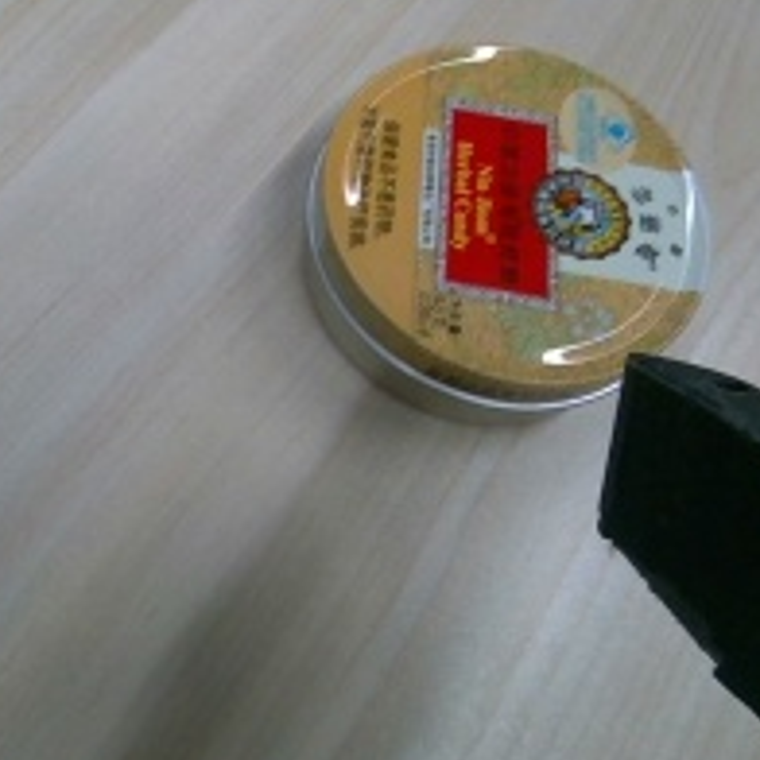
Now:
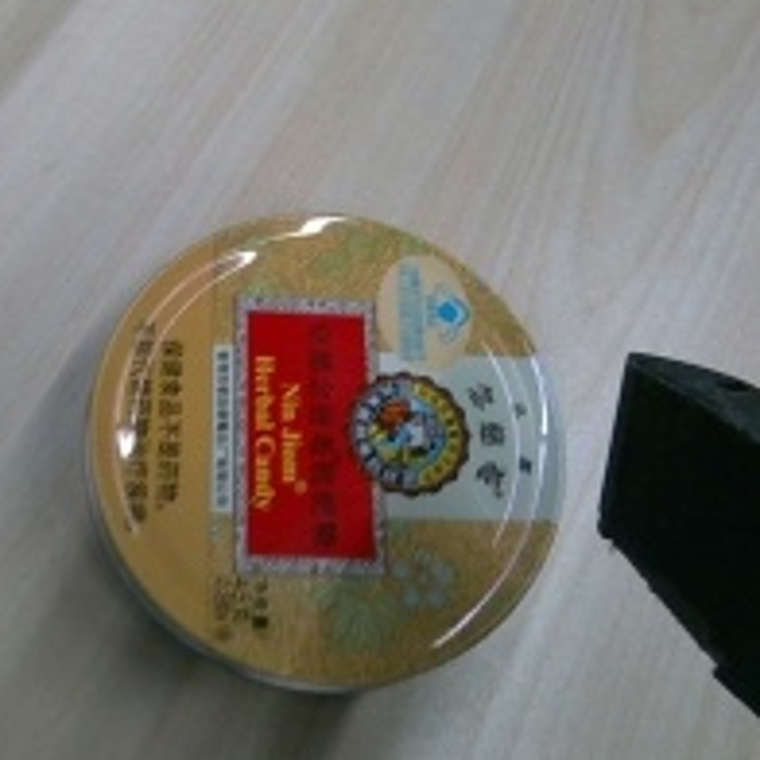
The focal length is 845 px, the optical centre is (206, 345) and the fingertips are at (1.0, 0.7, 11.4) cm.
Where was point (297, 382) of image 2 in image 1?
[491, 164]
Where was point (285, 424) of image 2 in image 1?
[479, 193]
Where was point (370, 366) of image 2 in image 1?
[550, 161]
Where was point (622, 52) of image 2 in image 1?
out of view
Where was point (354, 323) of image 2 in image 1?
[539, 129]
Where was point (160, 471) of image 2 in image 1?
[378, 211]
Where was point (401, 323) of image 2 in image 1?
[578, 134]
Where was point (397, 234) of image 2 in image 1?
[578, 70]
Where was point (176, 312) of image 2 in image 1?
[395, 100]
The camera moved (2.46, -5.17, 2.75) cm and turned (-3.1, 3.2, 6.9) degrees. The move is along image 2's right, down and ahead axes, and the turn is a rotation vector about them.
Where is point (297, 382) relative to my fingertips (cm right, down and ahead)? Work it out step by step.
In image 1: (491, 164)
Lens distortion: small
With the camera's turn undone = (491, 164) rotated by (3.1, -3.2, -6.9) degrees = (417, 89)
Shift in y = 89 - 382 = -293 px
Pixels from centre = 89 - 345 = -256 px
Depth = (focal length * move down - pixels from centre * move ahead) / shift = (845 * (-5.17) - (-256) * 2.75) / (-293) = (-4368.65 - (-704)) / (-293) = -3664.65 / (-293) = 12.5 cm
Right of the camera = (x - centre x) * depth / focal length = (297 - 206) * 12.5 / 845 = 1.3 cm
Down from the camera = (y - centre y) * depth / focal length = (382 - 345) * 12.5 / 845 = 0.5 cm
From the fingertips = (right, down, depth) - fingertips = (1.3, 0.5, 12.5) - (1.0, 0.7, 11.4) = (0.3, -0.2, 1.1) cm
Between the fingers? maybe
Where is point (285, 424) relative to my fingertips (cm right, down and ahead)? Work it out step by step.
In image 1: (479, 193)
Lens distortion: small
With the camera's turn undone = (479, 193) rotated by (3.1, -3.2, -6.9) degrees = (408, 119)
Shift in y = 119 - 424 = -305 px
Pixels from centre = 119 - 345 = -226 px
Depth = (focal length * move down - pixels from centre * move ahead) / shift = (845 * (-5.17) - (-226) * 2.75) / (-305) = (-4368.65 - (-621.5)) / (-305) = -3747.15 / (-305) = 12.3 cm
Right of the camera = (x - centre x) * depth / focal length = (285 - 206) * 12.3 / 845 = 1.1 cm
Down from the camera = (y - centre y) * depth / focal length = (424 - 345) * 12.3 / 845 = 1.1 cm
From the fingertips = (right, down, depth) - fingertips = (1.1, 1.1, 12.3) - (1.0, 0.7, 11.4) = (0.1, 0.4, 0.9) cm
Between the fingers? maybe
